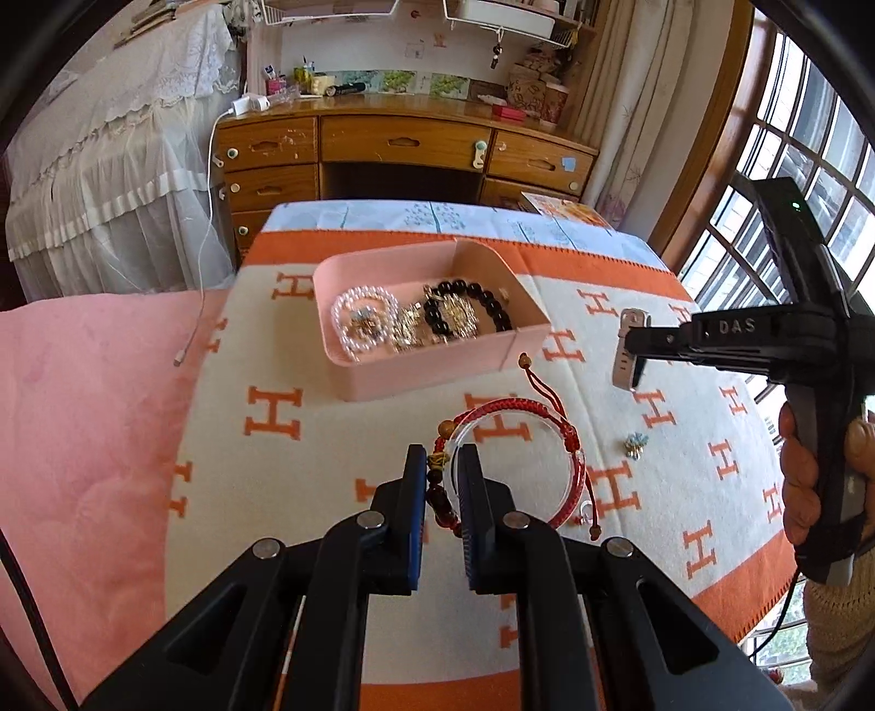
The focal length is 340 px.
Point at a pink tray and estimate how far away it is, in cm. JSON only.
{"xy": [384, 371], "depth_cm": 23.4}
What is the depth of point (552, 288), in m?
0.373
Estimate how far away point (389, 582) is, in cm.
6.0
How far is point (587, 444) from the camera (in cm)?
25.4
